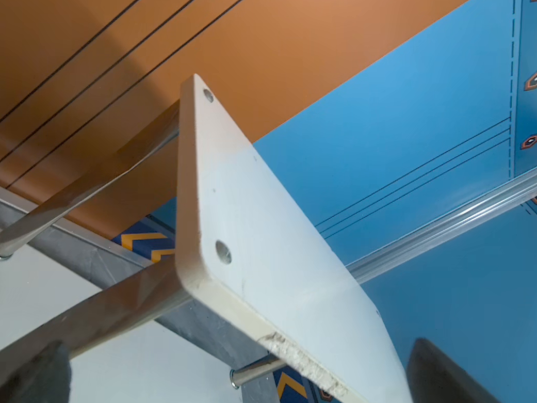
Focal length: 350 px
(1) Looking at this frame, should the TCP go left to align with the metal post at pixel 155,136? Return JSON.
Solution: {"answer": true}
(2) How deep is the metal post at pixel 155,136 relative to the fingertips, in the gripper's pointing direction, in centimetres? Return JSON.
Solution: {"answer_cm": 22.6}
